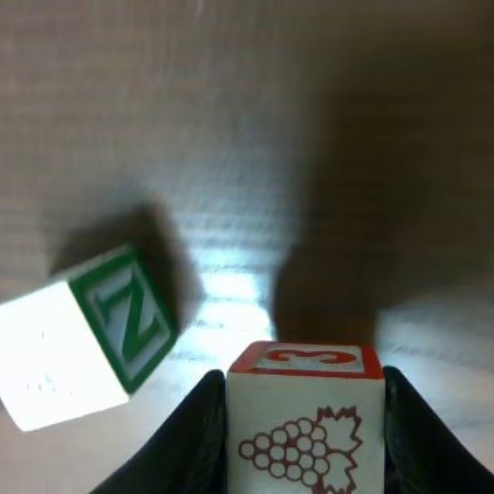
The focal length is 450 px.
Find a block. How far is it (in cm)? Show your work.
Pixel: (305, 446)
Edges: (228, 417), (383, 417)
Span in the image = 383 − 228 = 155 px
Real span ≈ 2.9 cm
Distance = focal length × real span / span in the image = 450 × 2.9 / 155 = 8.4 cm
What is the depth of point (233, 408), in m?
0.08
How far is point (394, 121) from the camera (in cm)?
10.1
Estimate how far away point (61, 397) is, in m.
0.10
